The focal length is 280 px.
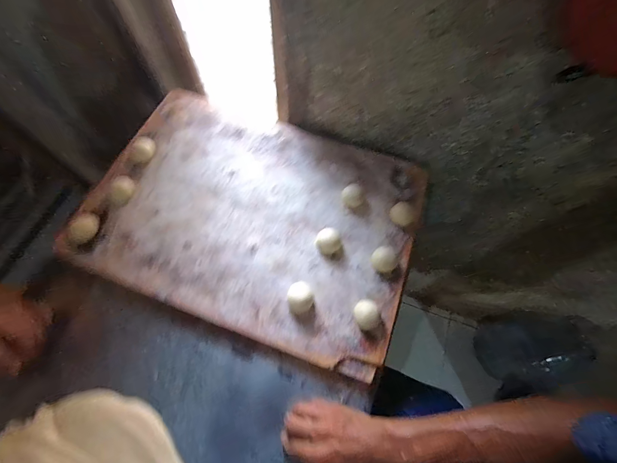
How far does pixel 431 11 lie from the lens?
39.9 cm

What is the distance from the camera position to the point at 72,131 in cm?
58.3

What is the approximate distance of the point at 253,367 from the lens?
450mm

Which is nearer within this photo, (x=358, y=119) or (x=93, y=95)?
(x=358, y=119)

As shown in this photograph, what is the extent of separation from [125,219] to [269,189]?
277 mm

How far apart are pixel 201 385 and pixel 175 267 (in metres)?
0.20

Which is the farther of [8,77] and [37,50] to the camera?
[37,50]

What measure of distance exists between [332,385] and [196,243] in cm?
33.7

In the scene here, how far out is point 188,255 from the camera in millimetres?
497

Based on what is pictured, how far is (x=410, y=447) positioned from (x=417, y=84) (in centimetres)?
53.7

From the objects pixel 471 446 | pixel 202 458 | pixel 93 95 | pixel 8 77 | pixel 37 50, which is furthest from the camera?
pixel 93 95

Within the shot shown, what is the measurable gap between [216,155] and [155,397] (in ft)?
1.48

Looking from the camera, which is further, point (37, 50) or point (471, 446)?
point (37, 50)

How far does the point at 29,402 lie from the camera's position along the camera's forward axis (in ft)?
1.34

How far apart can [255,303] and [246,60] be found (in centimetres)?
63.5

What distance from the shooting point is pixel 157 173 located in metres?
0.56

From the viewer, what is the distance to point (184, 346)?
455 millimetres

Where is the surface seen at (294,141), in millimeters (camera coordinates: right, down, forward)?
(-31, -195, 600)

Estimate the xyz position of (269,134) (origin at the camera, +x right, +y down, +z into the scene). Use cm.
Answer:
(-8.8, -21.6, 61.6)

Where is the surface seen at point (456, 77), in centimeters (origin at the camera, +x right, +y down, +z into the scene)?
(23.9, -25.0, 45.4)

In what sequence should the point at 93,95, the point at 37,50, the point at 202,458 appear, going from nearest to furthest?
the point at 202,458
the point at 37,50
the point at 93,95

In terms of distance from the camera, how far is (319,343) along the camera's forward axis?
450 millimetres

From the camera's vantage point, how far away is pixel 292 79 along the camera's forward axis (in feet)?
1.83
